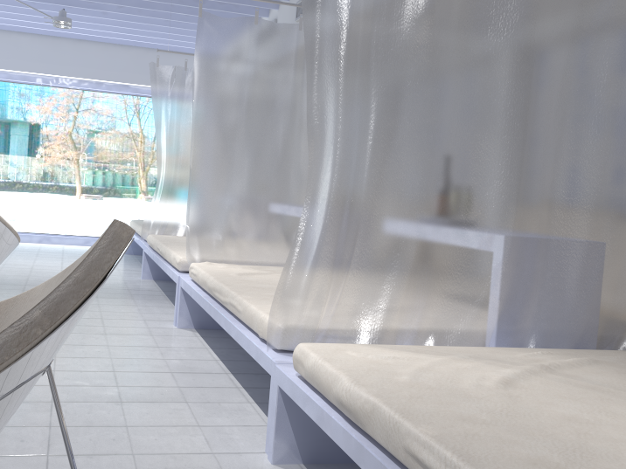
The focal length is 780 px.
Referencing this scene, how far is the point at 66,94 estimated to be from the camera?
10.7m

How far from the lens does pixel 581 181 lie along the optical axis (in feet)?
9.00

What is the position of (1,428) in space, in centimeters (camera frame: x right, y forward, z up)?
(-56, 138, -35)

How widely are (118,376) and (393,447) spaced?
1.96 m

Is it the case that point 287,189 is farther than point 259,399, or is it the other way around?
point 287,189

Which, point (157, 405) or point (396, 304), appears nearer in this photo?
point (396, 304)

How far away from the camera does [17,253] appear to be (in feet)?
25.7

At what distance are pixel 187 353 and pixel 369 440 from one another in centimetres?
224

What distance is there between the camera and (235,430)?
8.87 feet

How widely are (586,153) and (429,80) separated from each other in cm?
65

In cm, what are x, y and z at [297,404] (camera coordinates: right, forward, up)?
(-4, 218, -48)

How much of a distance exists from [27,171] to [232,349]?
24.9ft

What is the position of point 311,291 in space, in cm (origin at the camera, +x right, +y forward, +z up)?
(0, 243, -18)

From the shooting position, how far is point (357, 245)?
251cm

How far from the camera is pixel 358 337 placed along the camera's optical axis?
2.49m

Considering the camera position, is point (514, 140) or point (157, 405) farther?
point (157, 405)

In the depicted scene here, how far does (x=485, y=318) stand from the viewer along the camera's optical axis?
262 cm

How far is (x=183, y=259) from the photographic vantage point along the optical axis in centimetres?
467

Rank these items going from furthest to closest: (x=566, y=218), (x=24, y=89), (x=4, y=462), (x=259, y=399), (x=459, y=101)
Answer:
(x=24, y=89)
(x=259, y=399)
(x=566, y=218)
(x=459, y=101)
(x=4, y=462)

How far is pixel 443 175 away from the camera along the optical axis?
2568 mm

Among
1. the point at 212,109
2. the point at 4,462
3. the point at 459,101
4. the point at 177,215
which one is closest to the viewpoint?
the point at 4,462

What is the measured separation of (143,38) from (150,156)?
254cm

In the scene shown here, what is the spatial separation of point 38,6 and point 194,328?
4.56 metres
